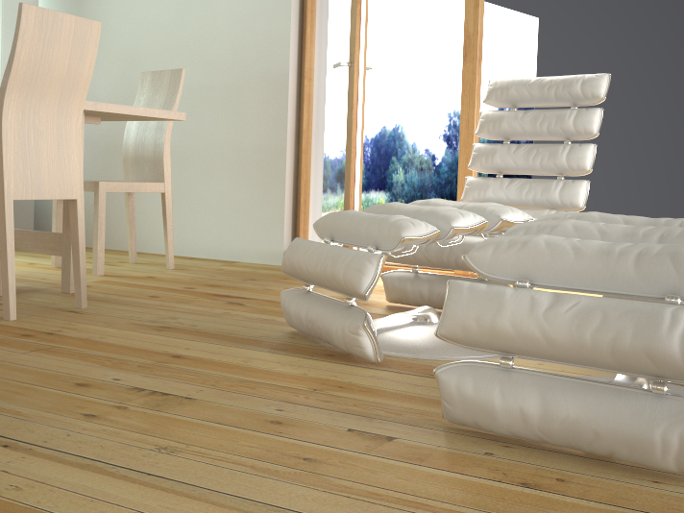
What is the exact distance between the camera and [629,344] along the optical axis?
4.86ft

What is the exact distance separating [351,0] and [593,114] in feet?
3.89

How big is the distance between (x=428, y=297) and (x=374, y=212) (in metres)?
0.58

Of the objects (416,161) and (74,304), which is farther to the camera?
(416,161)

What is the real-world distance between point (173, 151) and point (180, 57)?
550mm

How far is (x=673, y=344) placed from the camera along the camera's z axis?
4.74 feet

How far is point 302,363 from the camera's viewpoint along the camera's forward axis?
7.50 feet

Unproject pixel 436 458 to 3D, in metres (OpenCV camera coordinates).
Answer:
(0.17, 0.36, 1.56)

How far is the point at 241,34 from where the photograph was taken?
467 centimetres

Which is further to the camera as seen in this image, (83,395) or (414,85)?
(414,85)

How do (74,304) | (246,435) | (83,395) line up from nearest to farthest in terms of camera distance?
(246,435)
(83,395)
(74,304)

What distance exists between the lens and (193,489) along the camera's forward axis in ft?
4.48

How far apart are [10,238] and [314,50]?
86.9 inches

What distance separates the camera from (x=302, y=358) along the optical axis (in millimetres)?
2344

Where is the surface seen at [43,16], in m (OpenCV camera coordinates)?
(-0.97, -0.78, 2.70)

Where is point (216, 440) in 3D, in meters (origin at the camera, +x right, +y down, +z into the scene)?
(-0.24, 0.34, 1.61)

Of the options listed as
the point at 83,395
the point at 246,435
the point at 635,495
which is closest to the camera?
the point at 635,495

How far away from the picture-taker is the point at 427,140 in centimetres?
2624

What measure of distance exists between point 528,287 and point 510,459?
0.33 m

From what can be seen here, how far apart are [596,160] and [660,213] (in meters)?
0.37

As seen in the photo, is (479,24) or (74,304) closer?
(74,304)

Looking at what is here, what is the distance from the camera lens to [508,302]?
63.6 inches

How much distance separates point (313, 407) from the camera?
6.11ft
